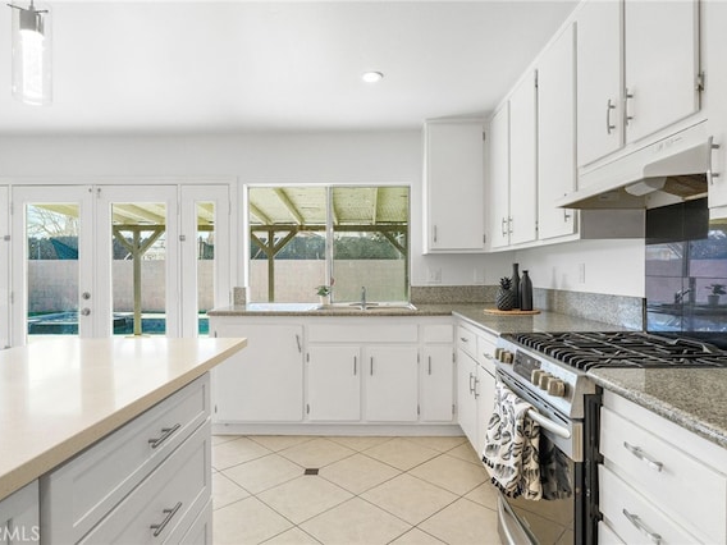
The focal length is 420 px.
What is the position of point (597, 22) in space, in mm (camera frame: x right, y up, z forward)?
(967, 1037, 1749)

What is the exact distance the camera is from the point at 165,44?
7.26ft

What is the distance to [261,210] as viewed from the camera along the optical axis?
3841mm

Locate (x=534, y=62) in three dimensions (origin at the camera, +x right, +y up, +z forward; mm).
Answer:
(966, 1192, 2386)

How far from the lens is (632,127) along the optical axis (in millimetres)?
1532

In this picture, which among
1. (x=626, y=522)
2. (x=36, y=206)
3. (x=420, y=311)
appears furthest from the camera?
(x=36, y=206)

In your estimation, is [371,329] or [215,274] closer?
[371,329]

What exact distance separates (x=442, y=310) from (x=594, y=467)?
1.95 metres

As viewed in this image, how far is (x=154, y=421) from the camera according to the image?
1.07 meters

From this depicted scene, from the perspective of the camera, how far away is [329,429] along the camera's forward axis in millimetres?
3199

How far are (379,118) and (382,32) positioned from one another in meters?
1.21

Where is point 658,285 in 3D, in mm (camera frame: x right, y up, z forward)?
(1334, -60, 1913)

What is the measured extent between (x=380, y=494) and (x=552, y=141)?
2106mm

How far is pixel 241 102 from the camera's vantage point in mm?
2991

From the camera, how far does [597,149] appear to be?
5.74ft

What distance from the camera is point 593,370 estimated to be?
126 centimetres

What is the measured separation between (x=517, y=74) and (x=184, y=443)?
8.72 feet

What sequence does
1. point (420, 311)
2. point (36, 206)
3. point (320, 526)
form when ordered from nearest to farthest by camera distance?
1. point (320, 526)
2. point (420, 311)
3. point (36, 206)

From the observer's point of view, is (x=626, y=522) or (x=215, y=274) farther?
(x=215, y=274)

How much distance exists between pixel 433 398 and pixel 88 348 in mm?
2303

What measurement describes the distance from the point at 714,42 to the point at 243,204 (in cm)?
325

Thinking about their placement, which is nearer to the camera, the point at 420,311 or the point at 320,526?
the point at 320,526

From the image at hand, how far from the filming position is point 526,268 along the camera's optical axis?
3.46m
